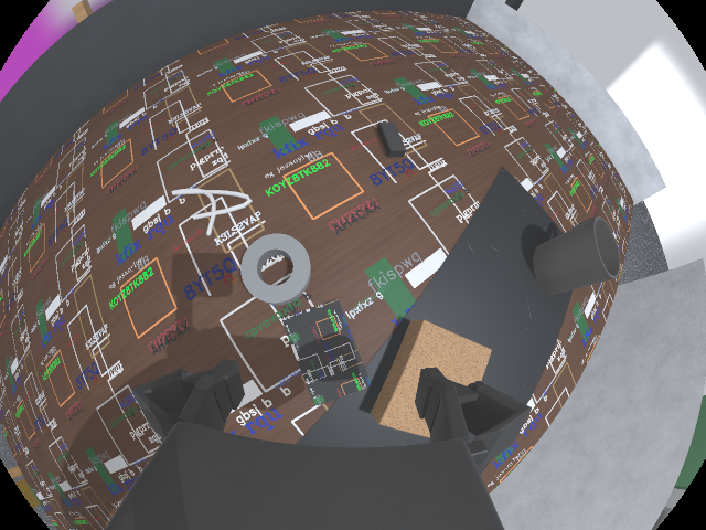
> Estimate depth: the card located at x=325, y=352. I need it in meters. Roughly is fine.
Somewhere near 0.21 meters.
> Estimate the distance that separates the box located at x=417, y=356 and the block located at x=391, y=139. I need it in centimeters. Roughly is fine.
Roughly 23 centimeters.
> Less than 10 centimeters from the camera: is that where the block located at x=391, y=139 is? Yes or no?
no
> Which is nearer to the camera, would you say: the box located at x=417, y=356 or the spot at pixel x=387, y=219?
Should be the box located at x=417, y=356.
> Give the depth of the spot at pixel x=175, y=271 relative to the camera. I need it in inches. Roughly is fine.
8 inches from the camera.
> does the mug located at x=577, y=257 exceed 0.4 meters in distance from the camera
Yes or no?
no
